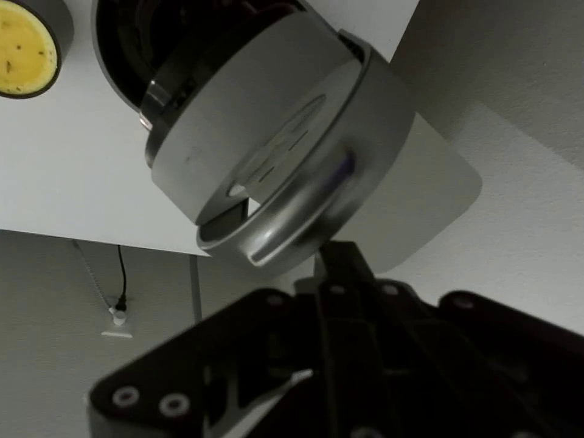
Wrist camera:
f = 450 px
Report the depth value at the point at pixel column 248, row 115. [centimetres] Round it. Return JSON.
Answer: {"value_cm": 15}
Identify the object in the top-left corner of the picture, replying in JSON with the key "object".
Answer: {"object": "round dark-rimmed container with yellow contents"}
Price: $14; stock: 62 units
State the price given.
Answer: $14
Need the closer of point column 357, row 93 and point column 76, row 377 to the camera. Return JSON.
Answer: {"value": "point column 357, row 93"}
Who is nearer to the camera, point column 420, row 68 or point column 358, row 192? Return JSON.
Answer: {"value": "point column 358, row 192"}
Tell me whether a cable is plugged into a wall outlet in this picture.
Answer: Yes, one is.
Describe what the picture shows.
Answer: A black gripper is in front of a silver and grey rounded appliance at the edge of a white table, with a container of something yellow nearby and a plugged-in cable below.
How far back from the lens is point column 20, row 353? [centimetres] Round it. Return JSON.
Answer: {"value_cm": 89}
